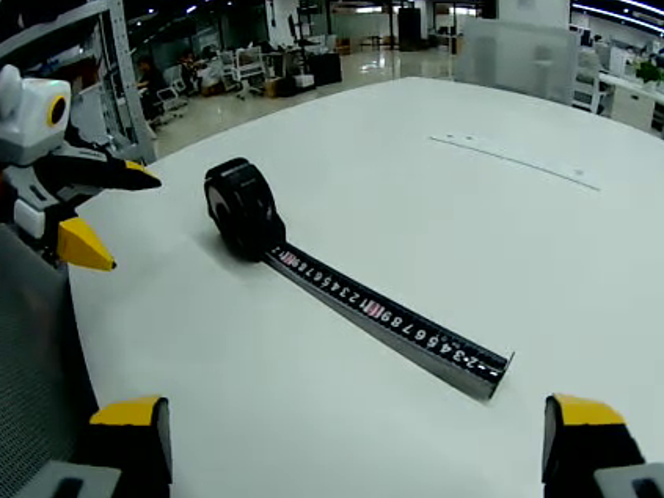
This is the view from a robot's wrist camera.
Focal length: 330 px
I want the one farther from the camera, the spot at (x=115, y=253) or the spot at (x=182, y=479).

The spot at (x=115, y=253).

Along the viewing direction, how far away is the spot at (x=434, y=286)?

26 centimeters.

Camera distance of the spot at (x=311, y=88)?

454 centimeters.

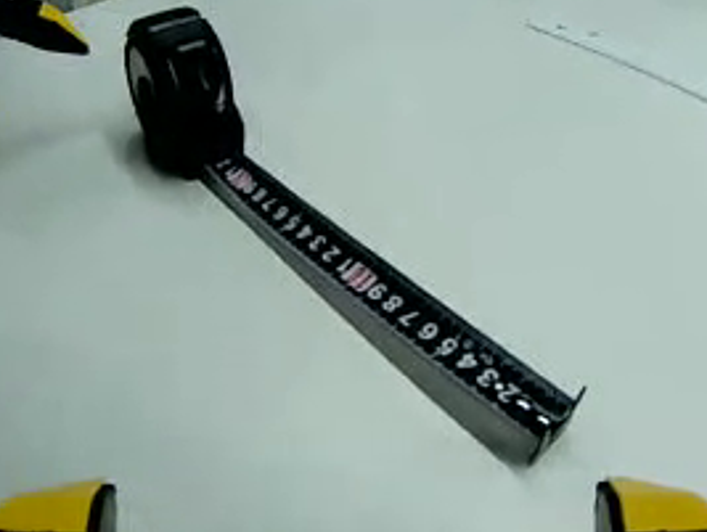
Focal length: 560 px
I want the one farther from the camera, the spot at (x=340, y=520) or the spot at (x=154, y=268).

The spot at (x=154, y=268).

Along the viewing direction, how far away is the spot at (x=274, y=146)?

33 centimeters.

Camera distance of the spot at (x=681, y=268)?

25 centimeters.

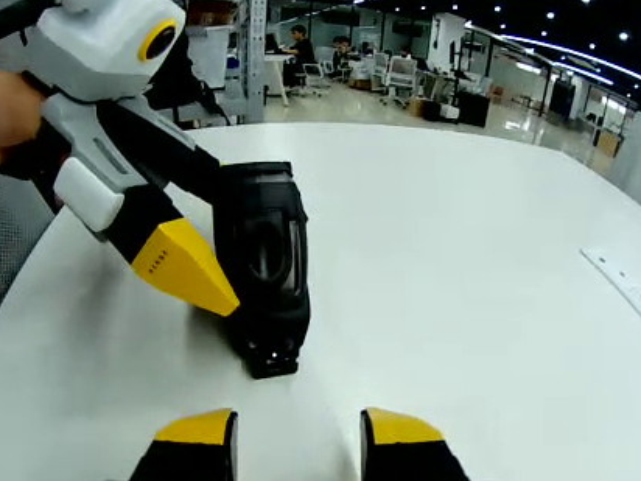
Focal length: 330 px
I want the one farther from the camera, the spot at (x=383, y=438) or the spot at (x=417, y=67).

The spot at (x=417, y=67).

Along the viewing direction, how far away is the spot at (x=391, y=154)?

47 centimeters.

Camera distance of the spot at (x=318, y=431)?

14 centimeters.

